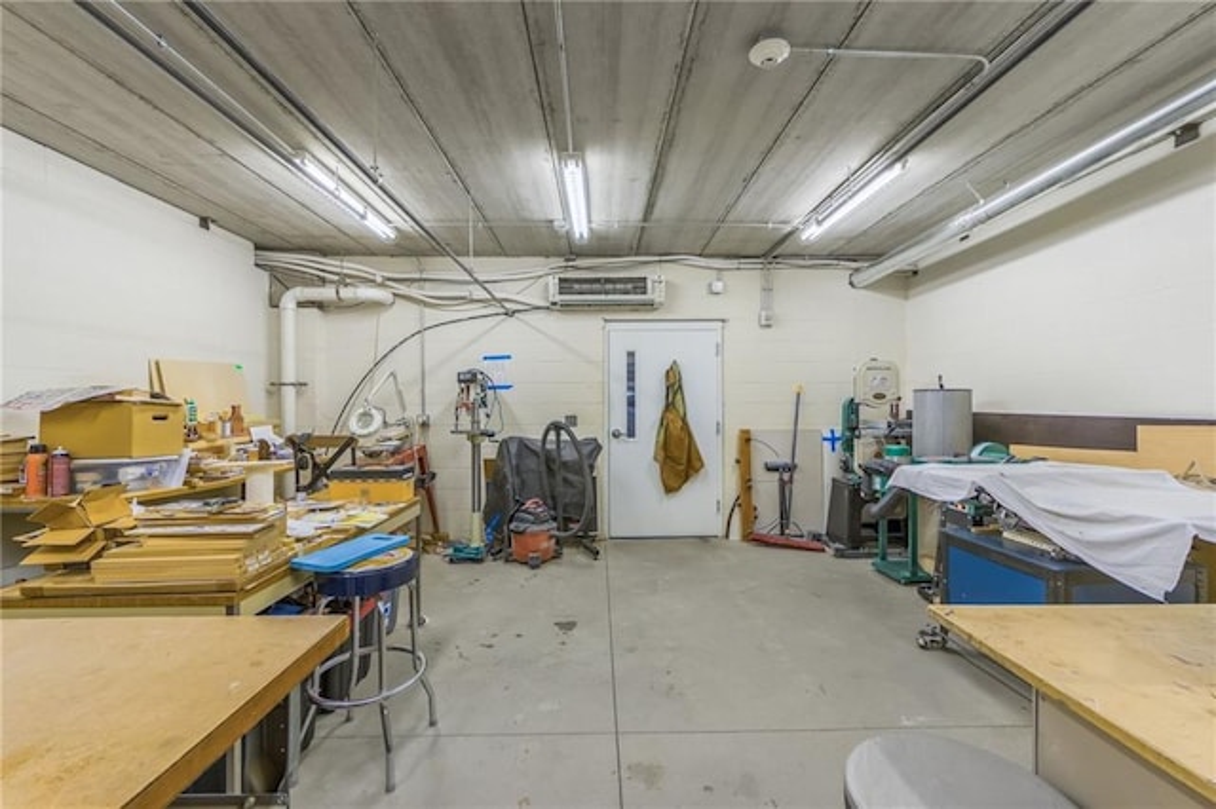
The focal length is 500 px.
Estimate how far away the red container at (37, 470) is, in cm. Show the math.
Endpoints: (37, 442), (35, 497)
Actual size ≈ 24.5 cm
Size in pixels = √((37 − 35)² + (497 − 442)²) = 55 px
Distance = focal length × actual size ÷ size in pixels = 500 × 24.5 ÷ 55 = 222.7 cm
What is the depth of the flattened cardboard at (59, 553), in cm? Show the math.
Endpoints: (21, 560), (102, 550)
Actual size ≈ 27.1 cm
Size in pixels = √((102 − 21)² + (560 − 550)²) = 82 px
Distance = focal length × actual size ÷ size in pixels = 500 × 27.1 ÷ 82 = 165.2 cm
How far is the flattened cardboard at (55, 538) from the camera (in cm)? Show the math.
Endpoints: (14, 538), (91, 535)
Actual size ≈ 25.4 cm
Size in pixels = √((91 − 14)² + (538 − 535)²) = 77 px
Distance = focal length × actual size ÷ size in pixels = 500 × 25.4 ÷ 77 = 164.9 cm
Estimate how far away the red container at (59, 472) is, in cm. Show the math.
Endpoints: (59, 447), (59, 497)
Actual size ≈ 22.4 cm
Size in pixels = 497 − 447 = 50 px
Distance = focal length × actual size ÷ size in pixels = 500 × 22.4 ÷ 50 = 224.0 cm
